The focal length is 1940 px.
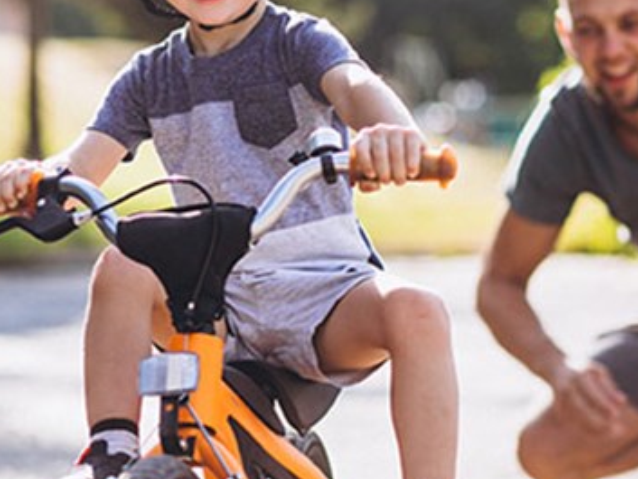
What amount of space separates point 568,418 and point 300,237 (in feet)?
5.95

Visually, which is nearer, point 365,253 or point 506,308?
point 365,253

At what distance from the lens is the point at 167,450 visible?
3101mm

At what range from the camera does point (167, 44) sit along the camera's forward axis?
12.4ft

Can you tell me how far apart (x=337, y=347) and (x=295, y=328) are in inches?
3.3

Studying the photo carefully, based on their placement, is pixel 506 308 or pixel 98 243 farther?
pixel 98 243

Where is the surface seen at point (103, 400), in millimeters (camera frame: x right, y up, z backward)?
(-382, -287, -3443)

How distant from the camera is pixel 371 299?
352 centimetres

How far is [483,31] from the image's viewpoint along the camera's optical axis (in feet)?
221

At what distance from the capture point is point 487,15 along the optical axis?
67.1m

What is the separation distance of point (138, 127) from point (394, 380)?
28.7 inches

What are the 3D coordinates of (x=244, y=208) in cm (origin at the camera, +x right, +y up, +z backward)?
(-12, 5, -315)

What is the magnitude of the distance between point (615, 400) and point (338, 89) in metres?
1.70

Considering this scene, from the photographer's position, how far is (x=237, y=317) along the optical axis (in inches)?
144

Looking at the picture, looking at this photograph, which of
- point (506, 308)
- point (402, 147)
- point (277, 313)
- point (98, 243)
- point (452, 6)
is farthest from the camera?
point (452, 6)

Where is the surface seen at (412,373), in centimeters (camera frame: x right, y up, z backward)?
(17, -24, -348)

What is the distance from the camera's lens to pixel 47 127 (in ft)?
98.1

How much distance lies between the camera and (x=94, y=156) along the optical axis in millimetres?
3730

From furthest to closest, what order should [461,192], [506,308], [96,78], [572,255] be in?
1. [96,78]
2. [461,192]
3. [572,255]
4. [506,308]

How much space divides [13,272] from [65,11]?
48.7 m

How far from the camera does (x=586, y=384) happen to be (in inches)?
194

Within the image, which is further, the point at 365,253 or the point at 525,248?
the point at 525,248

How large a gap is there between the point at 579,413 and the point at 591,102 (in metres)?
0.82
